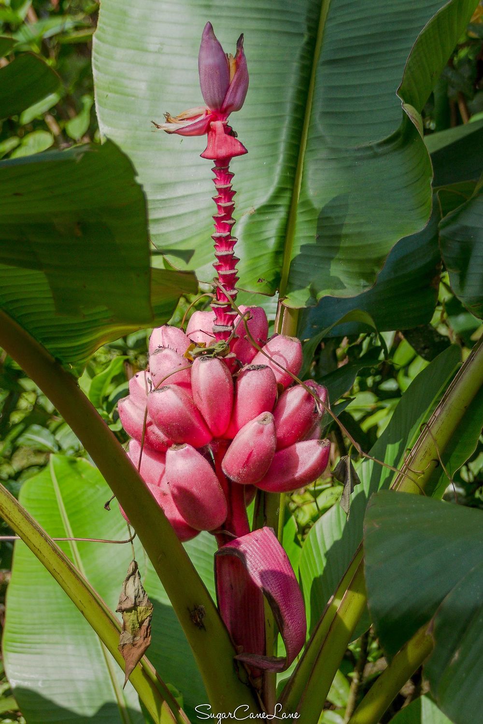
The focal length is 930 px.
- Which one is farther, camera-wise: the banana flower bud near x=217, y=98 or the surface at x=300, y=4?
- the surface at x=300, y=4
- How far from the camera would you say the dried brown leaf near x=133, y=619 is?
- 807mm
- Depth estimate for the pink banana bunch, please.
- 874mm
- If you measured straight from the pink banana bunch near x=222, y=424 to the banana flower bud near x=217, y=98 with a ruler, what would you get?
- 296mm
